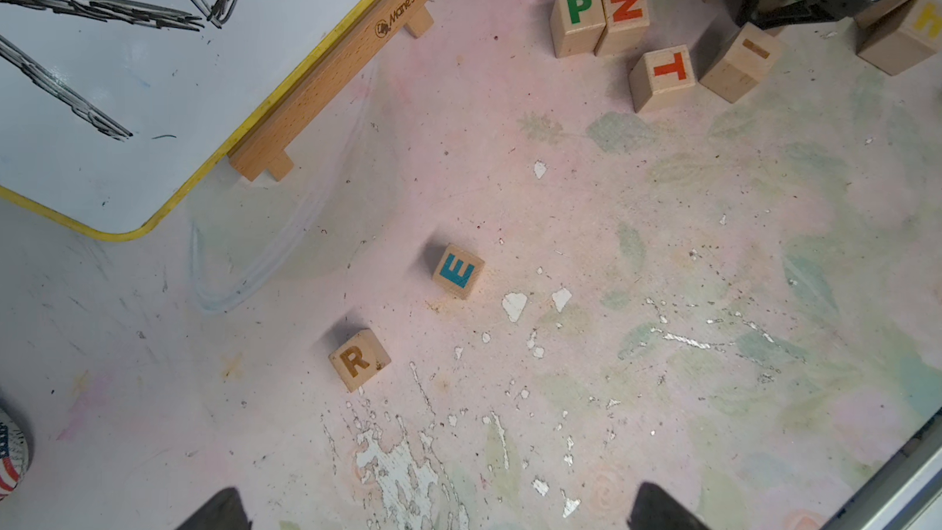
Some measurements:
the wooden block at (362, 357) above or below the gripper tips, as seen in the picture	above
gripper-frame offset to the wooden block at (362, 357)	0.053 meters left, 0.092 meters down, 0.159 meters forward
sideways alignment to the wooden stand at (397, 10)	0.027 meters left
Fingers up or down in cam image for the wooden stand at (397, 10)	up
